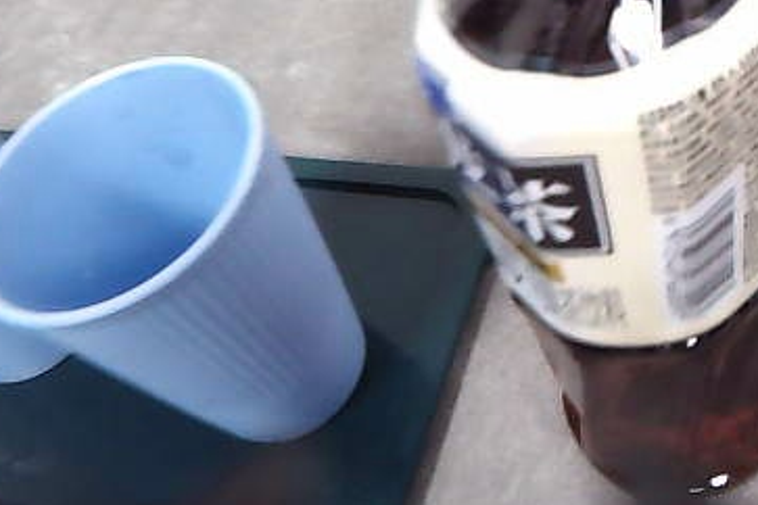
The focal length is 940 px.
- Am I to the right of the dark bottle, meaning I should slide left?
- Nope
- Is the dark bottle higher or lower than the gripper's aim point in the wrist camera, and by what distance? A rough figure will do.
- Up by 3 cm
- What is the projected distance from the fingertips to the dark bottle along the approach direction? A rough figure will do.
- 4 cm
